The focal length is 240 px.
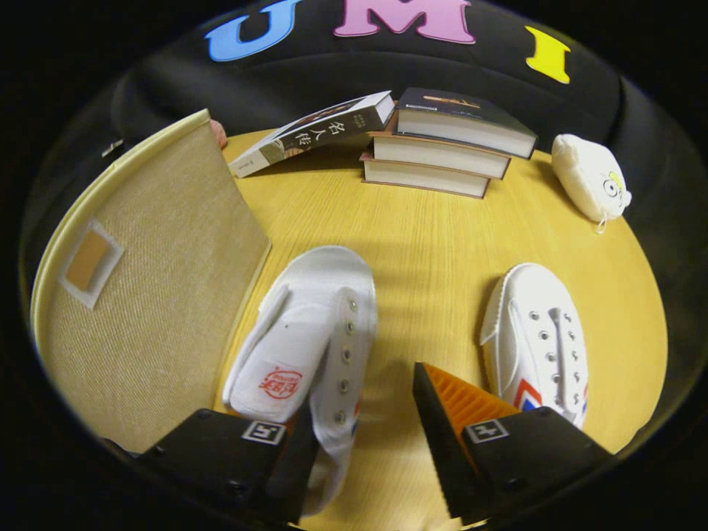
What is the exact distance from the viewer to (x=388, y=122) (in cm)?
25.5

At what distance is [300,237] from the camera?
0.267 meters

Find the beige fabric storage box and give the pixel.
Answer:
(149, 280)

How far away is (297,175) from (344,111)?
139 mm

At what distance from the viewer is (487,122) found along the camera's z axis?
0.192m

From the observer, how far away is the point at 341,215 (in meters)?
0.280

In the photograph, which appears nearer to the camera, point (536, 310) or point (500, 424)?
point (500, 424)

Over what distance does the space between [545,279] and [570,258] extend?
0.127 m

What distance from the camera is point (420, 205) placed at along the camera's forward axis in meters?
0.277

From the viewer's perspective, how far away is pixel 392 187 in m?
0.303

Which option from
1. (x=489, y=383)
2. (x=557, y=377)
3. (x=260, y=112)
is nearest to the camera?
(x=557, y=377)

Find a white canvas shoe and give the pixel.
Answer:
[310, 332]

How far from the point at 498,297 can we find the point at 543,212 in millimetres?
221

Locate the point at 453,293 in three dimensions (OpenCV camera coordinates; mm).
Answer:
(89, 28, 203)

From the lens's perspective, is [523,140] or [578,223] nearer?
[523,140]

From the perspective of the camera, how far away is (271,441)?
0.056m

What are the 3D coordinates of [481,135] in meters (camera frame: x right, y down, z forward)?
(0.139, -0.173, 0.209)

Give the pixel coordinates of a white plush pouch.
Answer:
(589,177)

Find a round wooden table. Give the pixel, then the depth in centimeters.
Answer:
(429, 237), 24.5 centimeters

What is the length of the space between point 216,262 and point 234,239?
31mm

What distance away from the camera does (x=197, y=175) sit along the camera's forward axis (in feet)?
0.421
